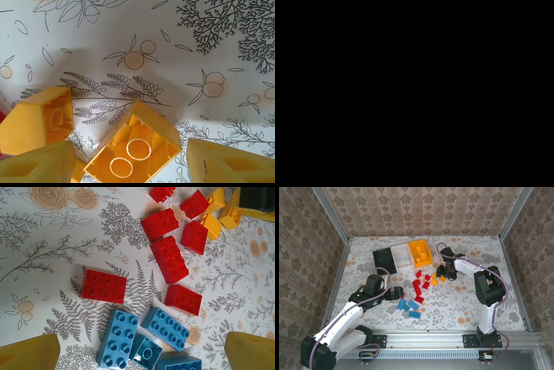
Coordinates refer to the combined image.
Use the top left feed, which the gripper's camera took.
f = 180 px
Q: You're looking through the wrist camera. How would you move to aim straight at the upturned yellow brick at (134, 151)? Use inches. Format: JSON Use signs: + is right and down.
A: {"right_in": 0.1, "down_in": 0.2}
